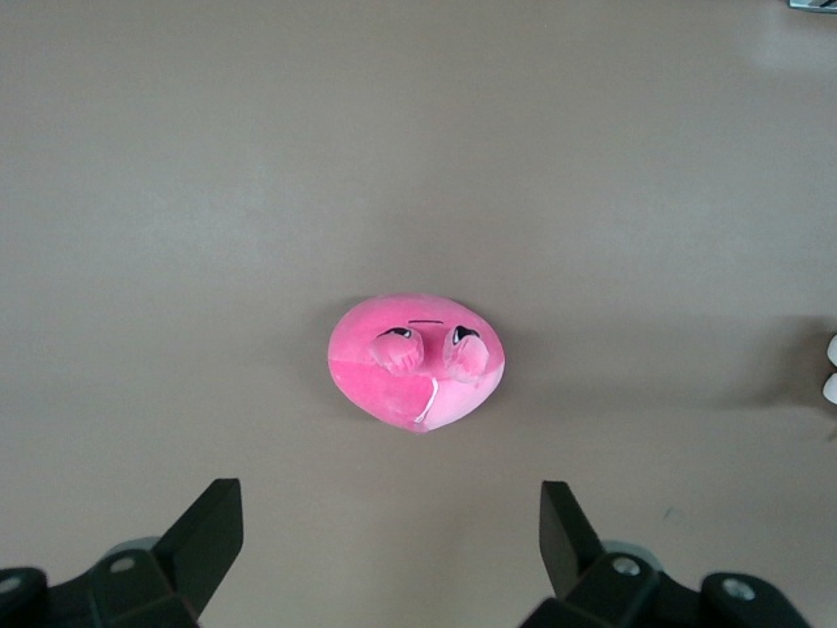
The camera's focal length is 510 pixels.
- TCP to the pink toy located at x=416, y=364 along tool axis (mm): 313
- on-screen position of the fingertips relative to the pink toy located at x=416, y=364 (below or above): below
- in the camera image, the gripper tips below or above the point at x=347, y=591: above
